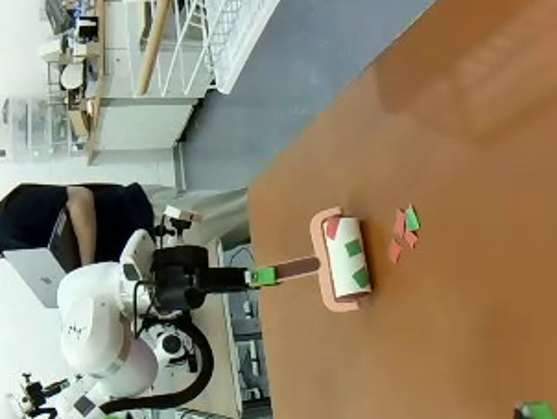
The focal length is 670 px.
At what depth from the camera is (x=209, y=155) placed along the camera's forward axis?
4685 mm

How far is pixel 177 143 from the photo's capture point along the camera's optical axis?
520.8cm

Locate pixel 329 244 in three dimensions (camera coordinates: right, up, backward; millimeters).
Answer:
(66, -46, -873)

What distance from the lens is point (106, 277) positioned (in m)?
0.967

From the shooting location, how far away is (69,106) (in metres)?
3.964

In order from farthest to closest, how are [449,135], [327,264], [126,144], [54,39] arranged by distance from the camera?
[126,144] > [54,39] > [327,264] > [449,135]

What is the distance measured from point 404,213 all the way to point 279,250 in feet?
1.564

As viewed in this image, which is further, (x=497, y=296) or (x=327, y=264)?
(x=327, y=264)

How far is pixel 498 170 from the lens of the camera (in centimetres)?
61.9

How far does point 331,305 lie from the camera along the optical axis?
0.893 m

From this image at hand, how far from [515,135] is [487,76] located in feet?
0.236

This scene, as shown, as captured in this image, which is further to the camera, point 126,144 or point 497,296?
point 126,144

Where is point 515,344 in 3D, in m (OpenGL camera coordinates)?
(0.226, -0.127, -0.601)

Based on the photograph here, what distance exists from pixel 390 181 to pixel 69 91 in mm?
3417

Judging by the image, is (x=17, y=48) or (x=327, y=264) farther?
(x=17, y=48)

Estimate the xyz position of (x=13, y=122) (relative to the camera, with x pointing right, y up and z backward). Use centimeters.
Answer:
(-162.6, 54.9, -387.5)

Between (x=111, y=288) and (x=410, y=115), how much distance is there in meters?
0.498

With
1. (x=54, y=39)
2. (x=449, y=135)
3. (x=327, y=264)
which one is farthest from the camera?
(x=54, y=39)

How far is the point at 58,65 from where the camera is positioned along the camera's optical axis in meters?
3.828

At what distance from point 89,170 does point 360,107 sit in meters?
3.556

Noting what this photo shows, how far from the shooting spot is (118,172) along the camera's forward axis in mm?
4422

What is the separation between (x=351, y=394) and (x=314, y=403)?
0.159 m

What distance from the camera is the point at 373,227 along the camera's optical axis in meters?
0.877
